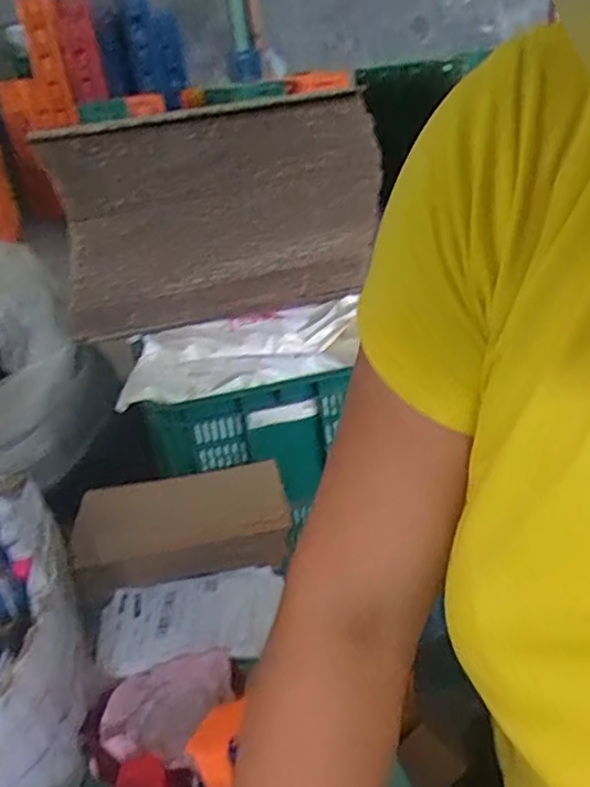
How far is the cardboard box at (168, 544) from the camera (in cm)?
79.8
